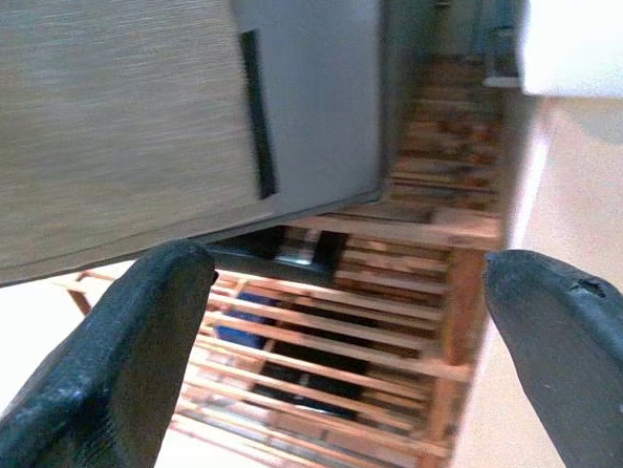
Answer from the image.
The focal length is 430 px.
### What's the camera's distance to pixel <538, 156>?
22.4 centimeters

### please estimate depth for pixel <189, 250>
8.9 centimeters

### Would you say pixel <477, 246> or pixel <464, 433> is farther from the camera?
Pixel <464, 433>

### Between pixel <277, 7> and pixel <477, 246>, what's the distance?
20.9 centimeters

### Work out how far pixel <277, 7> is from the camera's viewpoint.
22.6 centimeters

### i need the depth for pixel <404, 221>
33.0 centimeters

